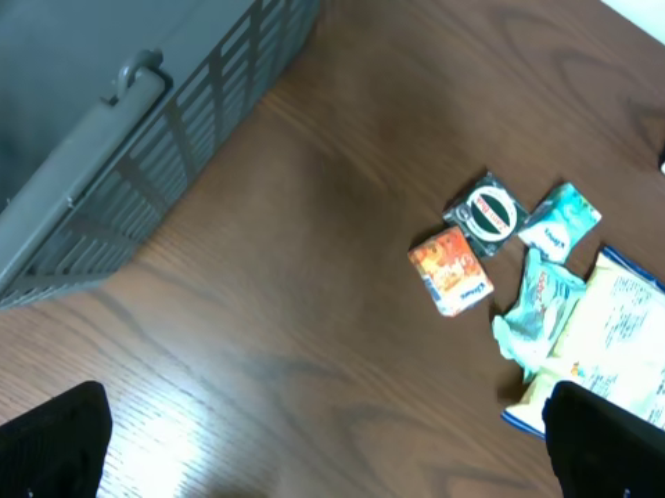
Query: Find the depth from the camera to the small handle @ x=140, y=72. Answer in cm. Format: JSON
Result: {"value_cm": 15.7}
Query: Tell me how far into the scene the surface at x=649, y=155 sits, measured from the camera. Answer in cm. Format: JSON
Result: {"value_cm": 52.4}
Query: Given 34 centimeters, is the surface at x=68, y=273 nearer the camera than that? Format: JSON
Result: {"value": true}
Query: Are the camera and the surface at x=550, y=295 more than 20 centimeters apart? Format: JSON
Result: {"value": true}
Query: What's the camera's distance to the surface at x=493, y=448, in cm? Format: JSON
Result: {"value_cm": 45.0}
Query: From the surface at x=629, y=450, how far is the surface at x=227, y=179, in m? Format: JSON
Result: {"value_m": 0.409}
